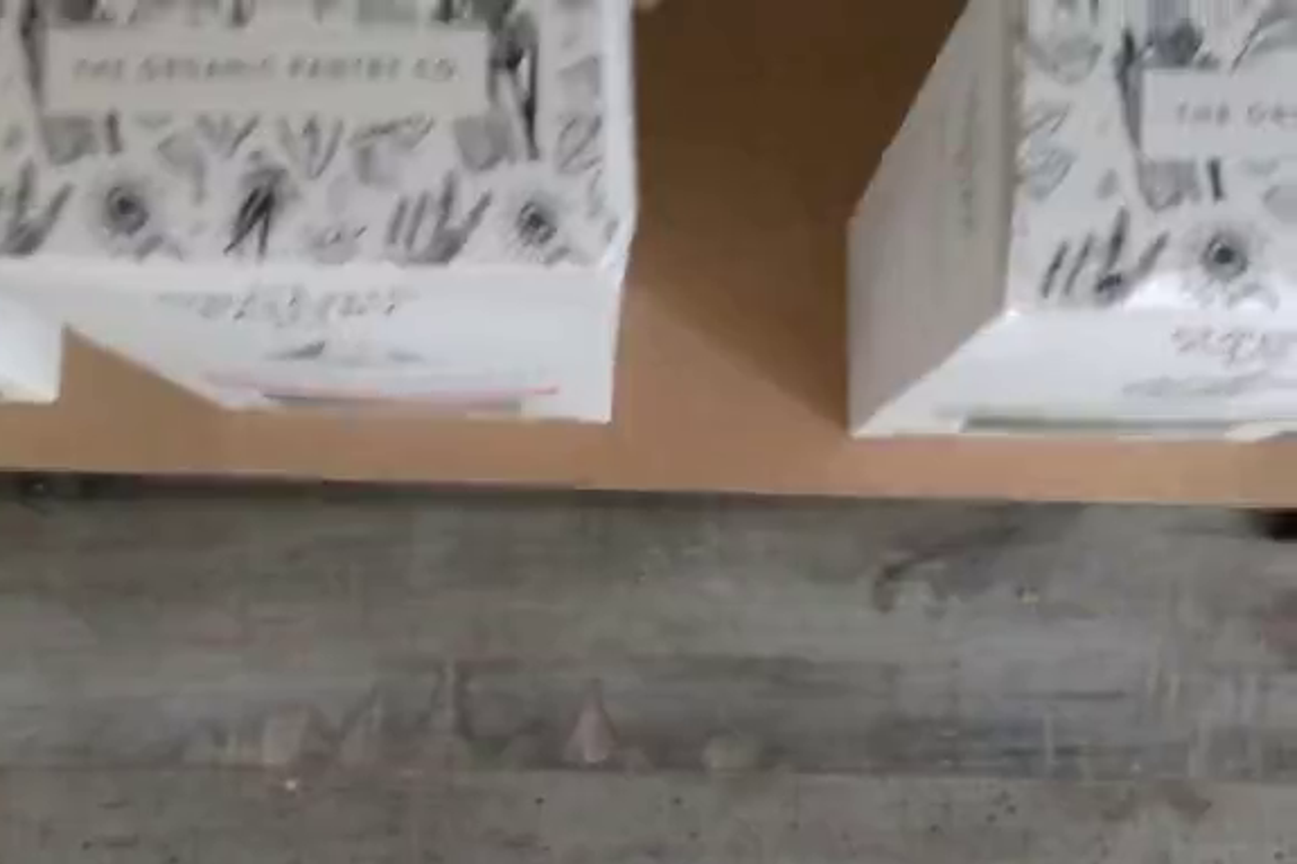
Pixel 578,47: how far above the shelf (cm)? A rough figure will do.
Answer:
19
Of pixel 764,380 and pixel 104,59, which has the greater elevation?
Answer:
pixel 104,59
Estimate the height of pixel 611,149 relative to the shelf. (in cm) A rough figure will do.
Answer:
18
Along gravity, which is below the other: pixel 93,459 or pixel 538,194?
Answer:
pixel 93,459
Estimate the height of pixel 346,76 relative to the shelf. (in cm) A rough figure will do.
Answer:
19
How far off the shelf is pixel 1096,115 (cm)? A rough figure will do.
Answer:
19
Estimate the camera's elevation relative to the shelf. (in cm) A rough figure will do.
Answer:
42
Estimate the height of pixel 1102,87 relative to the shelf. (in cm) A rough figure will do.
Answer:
19
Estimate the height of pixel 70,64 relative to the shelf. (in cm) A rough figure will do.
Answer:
19
